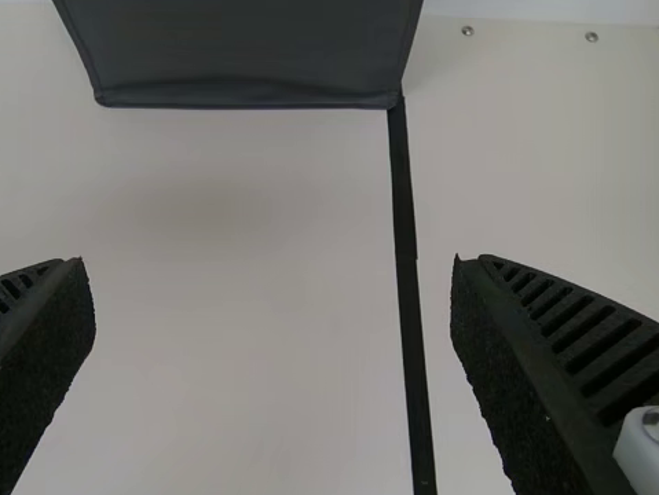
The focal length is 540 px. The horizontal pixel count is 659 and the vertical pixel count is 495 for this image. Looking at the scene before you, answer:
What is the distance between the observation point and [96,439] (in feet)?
1.295

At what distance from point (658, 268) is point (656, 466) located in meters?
0.504

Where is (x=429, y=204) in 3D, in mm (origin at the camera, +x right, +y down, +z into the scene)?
(92, -40, 499)

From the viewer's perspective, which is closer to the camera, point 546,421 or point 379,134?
point 546,421

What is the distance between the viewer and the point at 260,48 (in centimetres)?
45.5

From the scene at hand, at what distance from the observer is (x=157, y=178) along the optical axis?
488mm

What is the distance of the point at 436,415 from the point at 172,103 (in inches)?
14.48

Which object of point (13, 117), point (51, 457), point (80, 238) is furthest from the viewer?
point (13, 117)

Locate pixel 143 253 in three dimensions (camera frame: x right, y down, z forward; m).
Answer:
(-0.159, 0.005, 0.457)

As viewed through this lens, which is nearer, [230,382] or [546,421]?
[546,421]

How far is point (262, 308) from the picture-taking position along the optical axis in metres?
0.446

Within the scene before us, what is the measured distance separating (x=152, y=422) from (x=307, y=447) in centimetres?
11.8

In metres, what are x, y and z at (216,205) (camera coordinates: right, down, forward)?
(-0.101, -0.038, 0.481)

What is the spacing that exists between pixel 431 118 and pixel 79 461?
43.0cm

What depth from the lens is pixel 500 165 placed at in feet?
1.719

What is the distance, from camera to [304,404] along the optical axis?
0.417 m

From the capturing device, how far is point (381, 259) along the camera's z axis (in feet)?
1.552

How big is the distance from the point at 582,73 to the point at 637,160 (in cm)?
11.3

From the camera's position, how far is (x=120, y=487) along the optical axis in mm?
383

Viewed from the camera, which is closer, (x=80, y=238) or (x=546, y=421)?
(x=546, y=421)

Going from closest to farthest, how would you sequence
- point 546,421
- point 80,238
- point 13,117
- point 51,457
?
point 546,421
point 51,457
point 80,238
point 13,117

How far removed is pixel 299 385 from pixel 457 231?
7.73 inches

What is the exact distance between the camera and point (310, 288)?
0.457m
